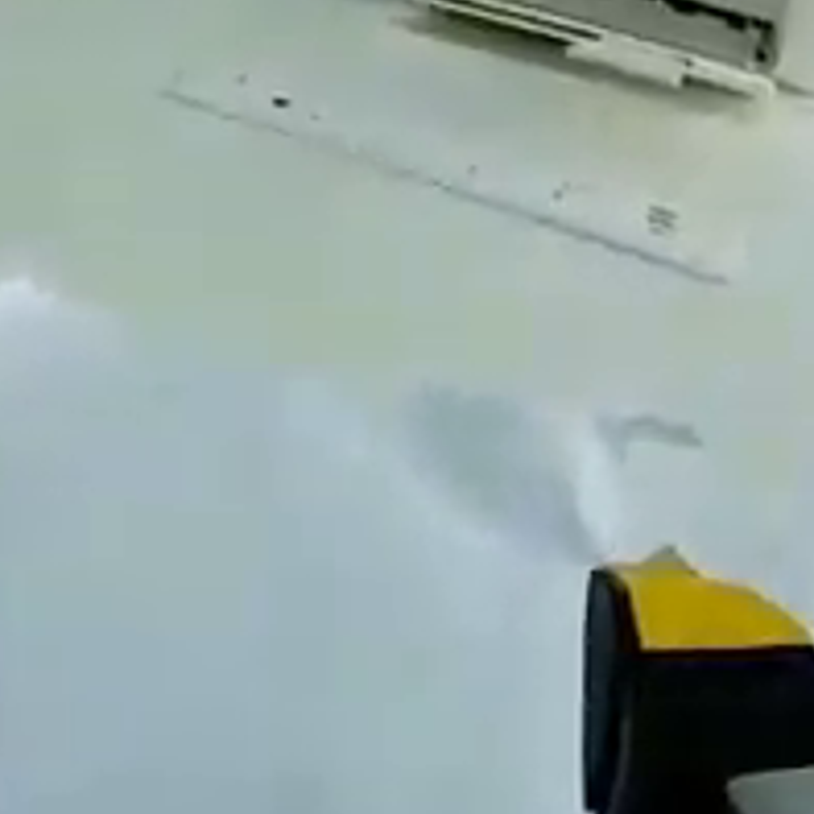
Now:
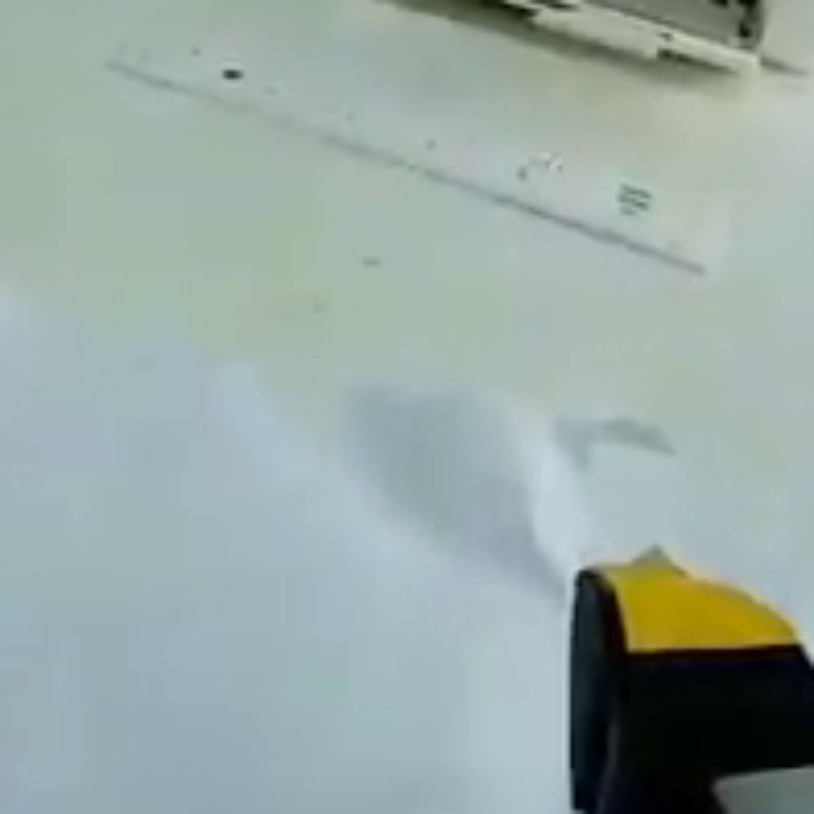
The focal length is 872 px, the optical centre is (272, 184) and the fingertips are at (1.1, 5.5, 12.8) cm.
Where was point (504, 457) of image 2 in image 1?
[548, 453]
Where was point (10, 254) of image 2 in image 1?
[76, 273]
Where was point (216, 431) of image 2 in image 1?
[278, 436]
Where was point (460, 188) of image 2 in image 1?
[499, 209]
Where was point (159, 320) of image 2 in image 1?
[222, 334]
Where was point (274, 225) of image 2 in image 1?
[325, 245]
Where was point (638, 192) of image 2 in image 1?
[664, 211]
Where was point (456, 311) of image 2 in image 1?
[497, 324]
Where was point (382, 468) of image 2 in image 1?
[432, 466]
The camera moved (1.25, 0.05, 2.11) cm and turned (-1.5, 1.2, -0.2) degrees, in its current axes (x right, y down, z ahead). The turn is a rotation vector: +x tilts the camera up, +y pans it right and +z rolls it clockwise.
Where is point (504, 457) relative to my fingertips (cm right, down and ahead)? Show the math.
Same point in image 1: (548, 453)
Lens distortion: too large to triangulate
Depth ≈ 21.4 cm
Right of the camera ≈ 6.1 cm
Down from the camera ≈ 7.1 cm
From the fingertips = (right, down, depth) − fingertips = (6.1, 7.1, 21.4) − (1.1, 5.5, 12.8) = (5.0, 1.6, 8.6) cm
Is that point where the fingertips would close? no
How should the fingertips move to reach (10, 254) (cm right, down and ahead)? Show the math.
Same point in image 1: (76, 273)
Lens distortion: too large to triangulate
Depth ≈ 27.9 cm
Right of the camera ≈ -8.7 cm
Down from the camera ≈ 2.3 cm
From the fingertips = (right, down, depth) − fingertips = (-8.7, 2.3, 27.9) − (1.1, 5.5, 12.8) = (-9.8, -3.2, 15.1) cm
Is that point where the fingertips would close? no
